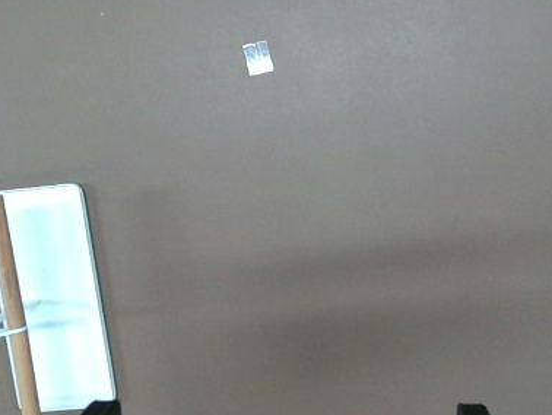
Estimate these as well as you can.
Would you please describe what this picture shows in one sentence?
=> A plain greyish-brown surface is seen with a small whitish scrap near the top, a pale, rounded-corner tray-like object with a wooden stick over it at the left, and two dark gripper tips at the bottom edge.
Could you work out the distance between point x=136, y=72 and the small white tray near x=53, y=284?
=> about 9.4 inches
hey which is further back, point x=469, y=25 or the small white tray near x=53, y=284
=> the small white tray near x=53, y=284
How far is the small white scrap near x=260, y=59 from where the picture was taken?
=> about 22.0 inches
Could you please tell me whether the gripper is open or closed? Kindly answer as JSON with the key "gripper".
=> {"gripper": "open"}
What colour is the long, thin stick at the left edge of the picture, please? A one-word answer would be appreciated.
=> Brown
